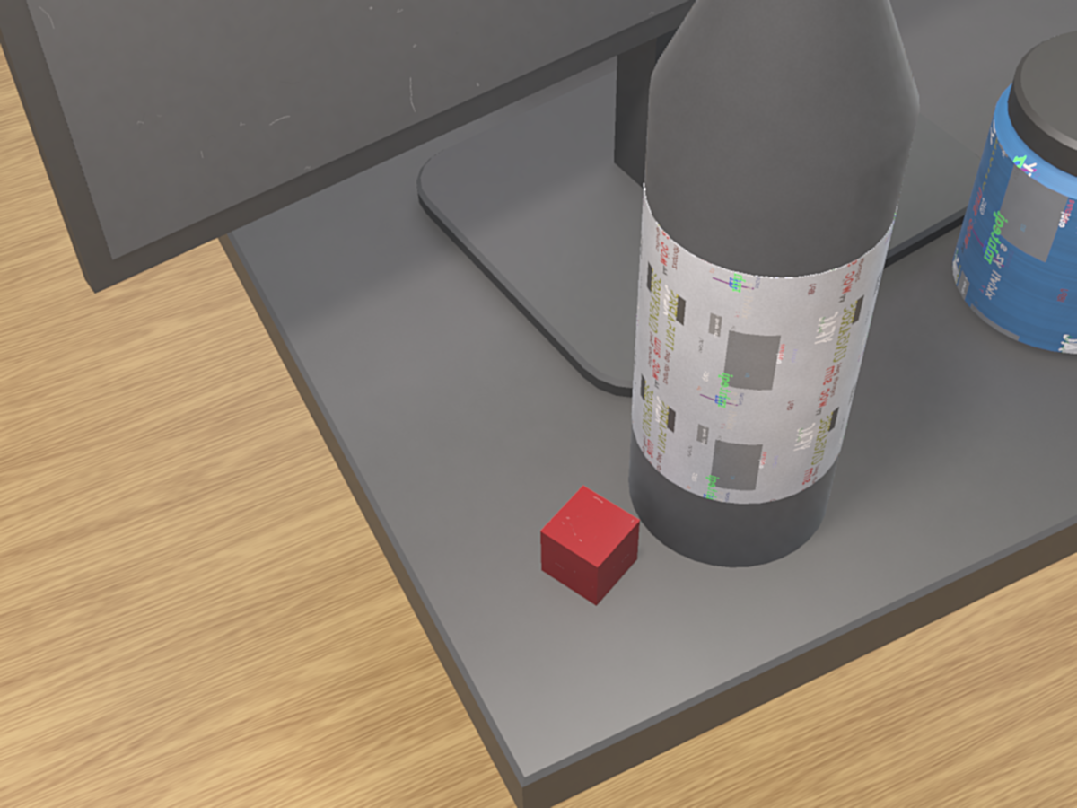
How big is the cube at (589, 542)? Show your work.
Actual size: about 3.4 cm
Edge pixels: (563, 583), (615, 504)
Size in pixels = sqrt((615 - 563)^2 + (583 - 504)^2) = 95 px
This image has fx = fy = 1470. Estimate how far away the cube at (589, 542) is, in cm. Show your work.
Distance from the camera = focal length * actual size / size in pixels = 1470 * 3.4 / 95 = 52.6 cm
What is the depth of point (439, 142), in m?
0.69
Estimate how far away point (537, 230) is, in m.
0.64
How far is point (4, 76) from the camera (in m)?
1.91
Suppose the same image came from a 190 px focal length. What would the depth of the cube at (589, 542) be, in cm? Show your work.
Distance from the camera = focal length * actual size / size in pixels = 190 * 3.4 / 95 = 6.8 cm
